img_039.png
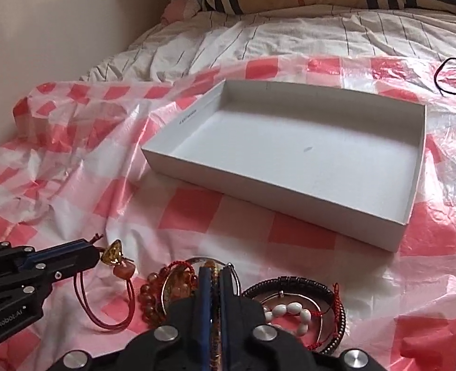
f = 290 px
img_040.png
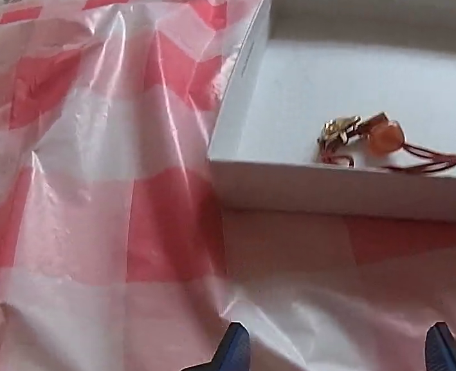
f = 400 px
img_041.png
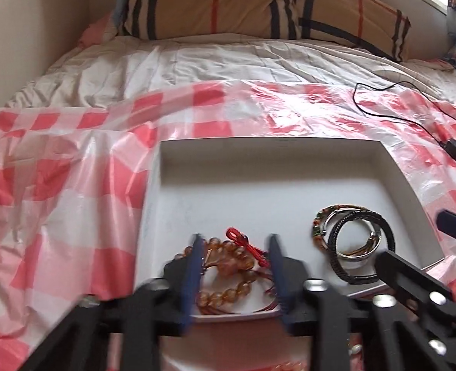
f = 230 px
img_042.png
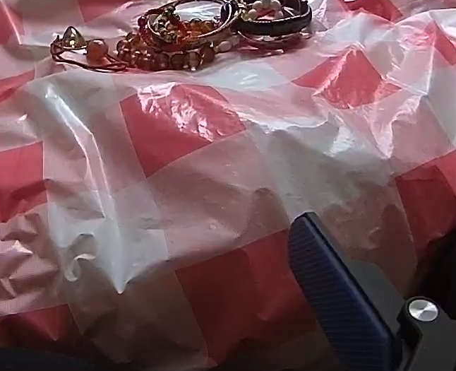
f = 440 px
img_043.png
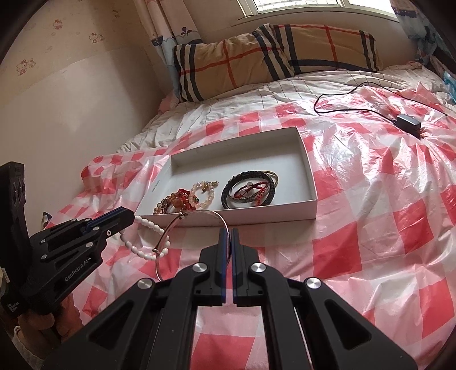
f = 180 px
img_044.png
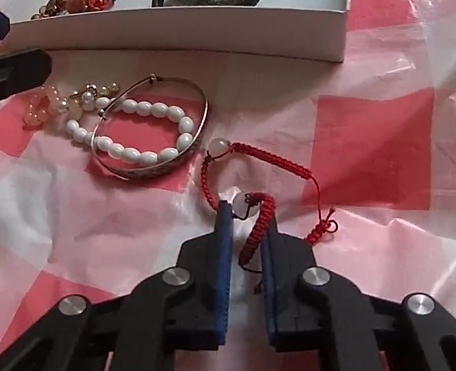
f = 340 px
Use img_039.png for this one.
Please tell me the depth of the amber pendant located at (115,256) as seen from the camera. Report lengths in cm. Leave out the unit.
24.0
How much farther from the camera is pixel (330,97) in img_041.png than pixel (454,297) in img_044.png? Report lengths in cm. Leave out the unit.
33.7
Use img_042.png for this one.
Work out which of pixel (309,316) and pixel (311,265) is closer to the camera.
pixel (311,265)
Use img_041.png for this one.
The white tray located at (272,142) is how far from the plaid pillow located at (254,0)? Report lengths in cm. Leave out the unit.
66.7
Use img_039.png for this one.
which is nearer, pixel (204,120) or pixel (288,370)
pixel (288,370)
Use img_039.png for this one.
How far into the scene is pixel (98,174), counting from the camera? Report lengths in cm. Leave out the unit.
36.2
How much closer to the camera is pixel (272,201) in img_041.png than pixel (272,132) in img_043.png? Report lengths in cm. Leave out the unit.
7.4
